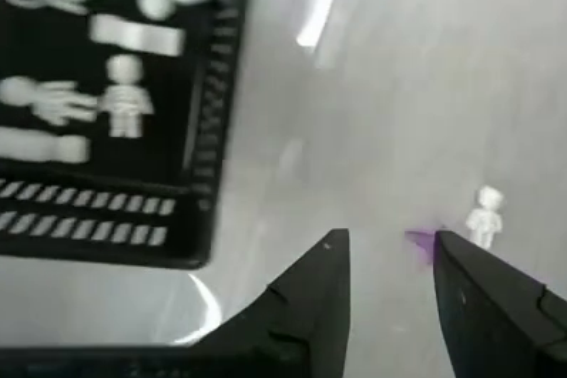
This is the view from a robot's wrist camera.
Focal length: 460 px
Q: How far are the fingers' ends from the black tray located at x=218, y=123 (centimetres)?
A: Approximately 9.4 cm
